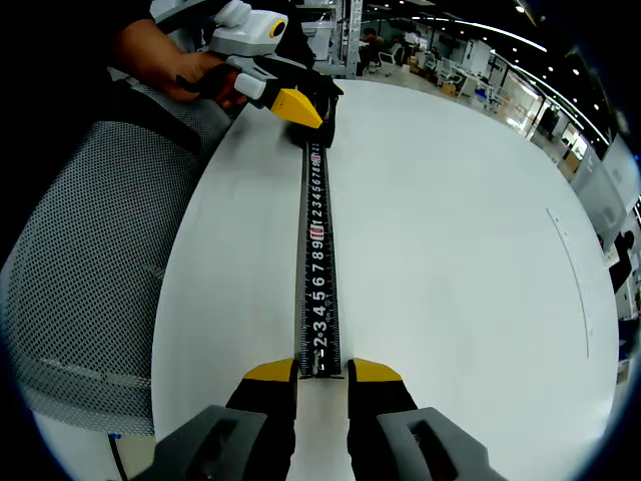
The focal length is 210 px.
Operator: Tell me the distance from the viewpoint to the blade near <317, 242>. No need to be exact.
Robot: roughly 0.15 meters
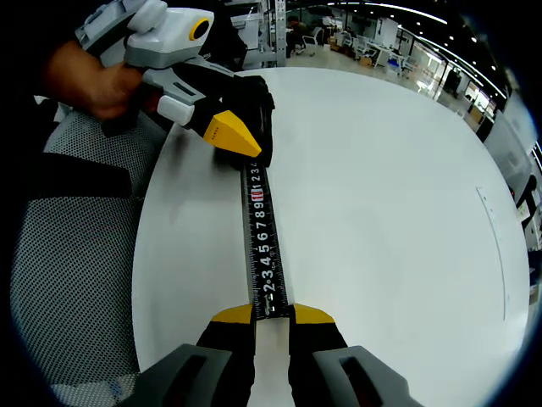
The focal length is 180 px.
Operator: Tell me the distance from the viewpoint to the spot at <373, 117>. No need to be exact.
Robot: roughly 0.23 meters
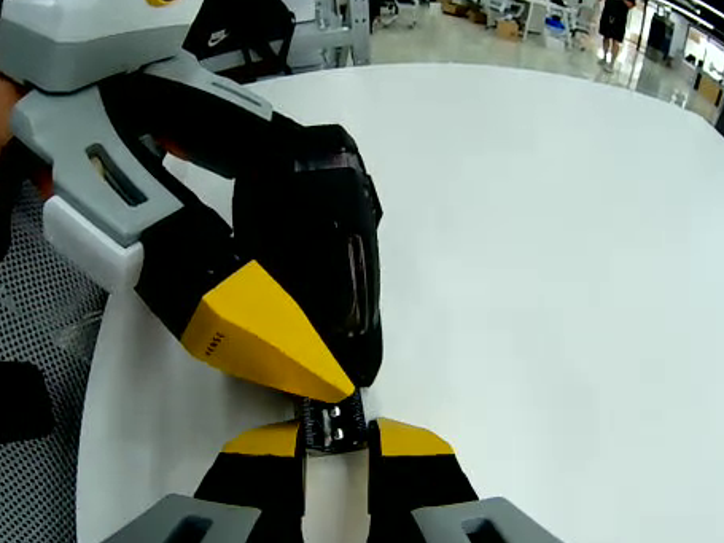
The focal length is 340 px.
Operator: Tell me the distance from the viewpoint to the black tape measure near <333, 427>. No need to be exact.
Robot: roughly 0.11 meters
